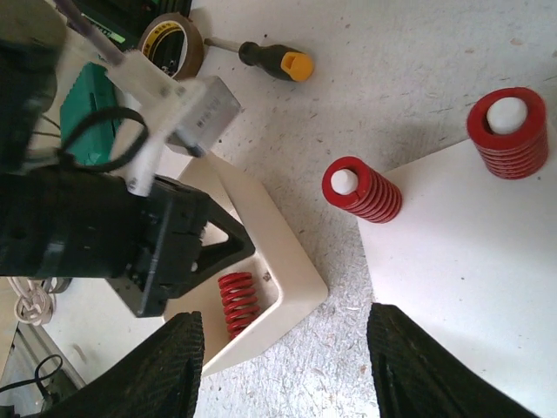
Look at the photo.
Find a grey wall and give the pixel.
No grey wall visible
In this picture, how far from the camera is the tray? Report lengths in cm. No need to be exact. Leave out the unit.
25
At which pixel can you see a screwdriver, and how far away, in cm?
(274,61), 31 centimetres
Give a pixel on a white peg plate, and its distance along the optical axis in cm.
(470,261), 20 centimetres
